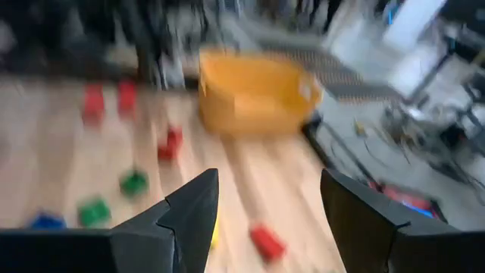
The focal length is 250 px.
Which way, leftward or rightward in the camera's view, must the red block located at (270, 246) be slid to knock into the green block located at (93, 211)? leftward
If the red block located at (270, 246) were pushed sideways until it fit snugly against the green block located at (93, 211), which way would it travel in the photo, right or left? left
